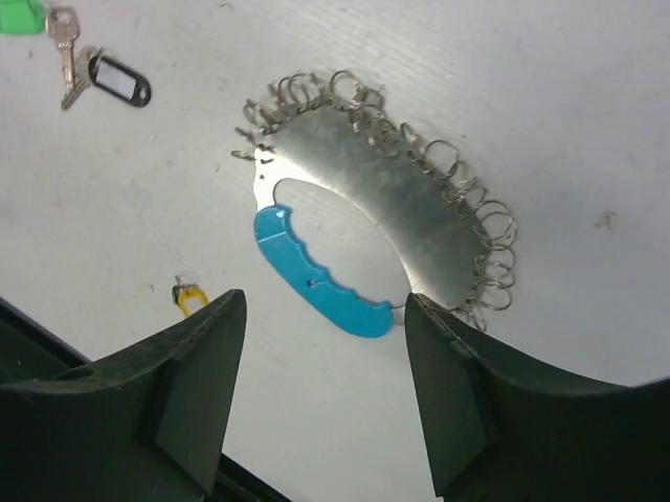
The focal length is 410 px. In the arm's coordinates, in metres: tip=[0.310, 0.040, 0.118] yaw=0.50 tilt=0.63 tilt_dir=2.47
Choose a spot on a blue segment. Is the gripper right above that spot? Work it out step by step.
Blue segment: at (366, 319)
Going straight down, the gripper lands at: (379, 227)
Gap right in the image ≈ -0.005 m
Gap up in the image ≈ -0.063 m
Image right, in the arm's axes = (cos(yaw), sin(yaw)) = (cos(0.50), sin(0.50)) = (0.878, 0.479)
Image up, in the arm's axes = (-sin(yaw), cos(yaw)) = (-0.479, 0.878)
Move = gap right × image right + gap up × image up = -0.005 × (0.878, 0.479) + (-0.063) × (-0.479, 0.878) = (0.026, -0.058) m
New position = tip + move = (0.310, 0.040) + (0.026, -0.058) = (0.336, -0.018) m
Distance to move = √(0.026² + (-0.058)²) = 0.064 m
Lined up (within 0.02 m)? 0.064 ≥ 0.02, so no
